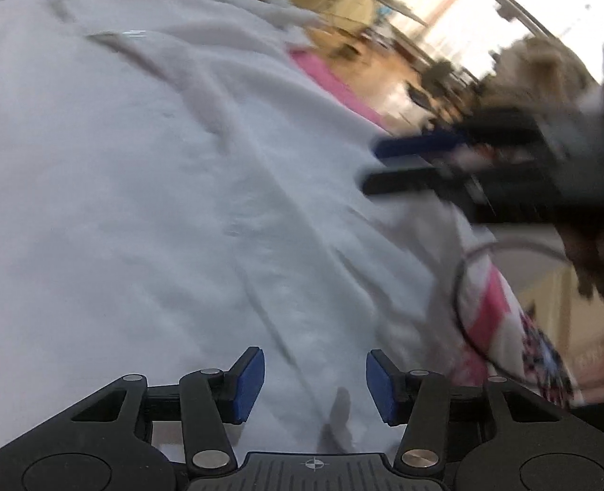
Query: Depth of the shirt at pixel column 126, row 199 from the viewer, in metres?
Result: 0.164 metres
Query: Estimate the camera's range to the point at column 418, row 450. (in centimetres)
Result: 5.8 centimetres
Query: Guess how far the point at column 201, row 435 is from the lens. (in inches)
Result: 2.6 inches
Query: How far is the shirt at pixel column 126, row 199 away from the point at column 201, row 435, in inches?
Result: 5.4 inches
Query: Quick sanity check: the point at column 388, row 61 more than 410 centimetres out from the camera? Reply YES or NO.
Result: NO
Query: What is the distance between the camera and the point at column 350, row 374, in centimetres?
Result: 17.4 centimetres
